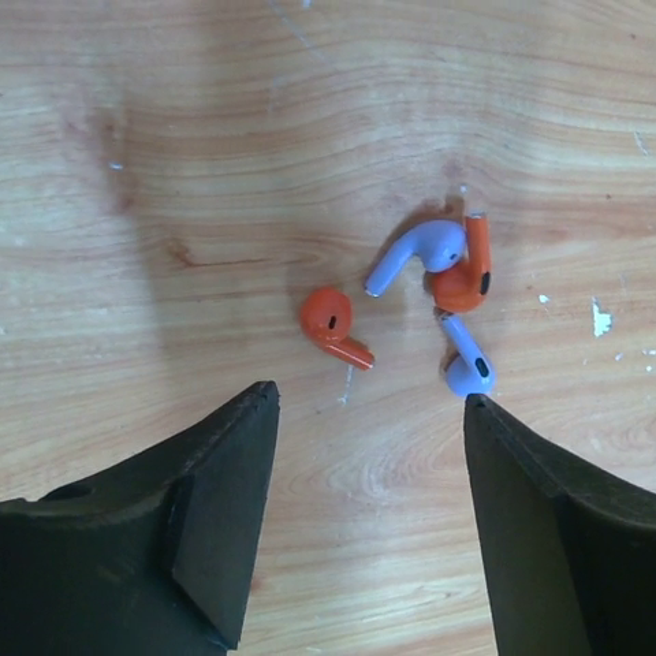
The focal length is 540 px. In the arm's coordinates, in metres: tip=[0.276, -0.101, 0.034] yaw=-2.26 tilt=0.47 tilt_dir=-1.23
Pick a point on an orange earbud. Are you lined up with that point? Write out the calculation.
Orange earbud: pixel (325, 313)
Spot straight below the gripper: (351, 362)
Gap right in the picture ≈ -0.008 m
Gap up in the picture ≈ 0.019 m
Picture right, in the arm's axes = (cos(yaw), sin(yaw)) = (cos(-2.26), sin(-2.26)) = (-0.636, -0.772)
Picture up, in the arm's axes = (-sin(yaw), cos(yaw)) = (0.772, -0.636)
Move = gap right · picture right + gap up · picture up = -0.008 · (-0.636, -0.772) + 0.019 · (0.772, -0.636) = (0.020, -0.006) m
Target = tip + move = (0.276, -0.101) + (0.020, -0.006) = (0.296, -0.107) m
Distance to move = √(0.020² + (-0.006)²) = 0.021 m
Lined up (within 0.02 m)? 0.021 ≥ 0.02, so no
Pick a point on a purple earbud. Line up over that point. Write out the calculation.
Purple earbud: pixel (438, 242)
Spot straight below the gripper: (351, 362)
Gap right in the picture ≈ 0.023 m
Gap up in the picture ≈ 0.040 m
Picture right, in the arm's axes = (cos(yaw), sin(yaw)) = (cos(-2.26), sin(-2.26)) = (-0.636, -0.772)
Picture up, in the arm's axes = (-sin(yaw), cos(yaw)) = (0.772, -0.636)
Move = gap right · picture right + gap up · picture up = 0.023 · (-0.636, -0.772) + 0.040 · (0.772, -0.636) = (0.016, -0.043) m
Target = tip + move = (0.276, -0.101) + (0.016, -0.043) = (0.292, -0.144) m
Distance to move = √(0.016² + (-0.043)²) = 0.046 m
Lined up already (within 0.02 m)? 0.046 ≥ 0.02, so no
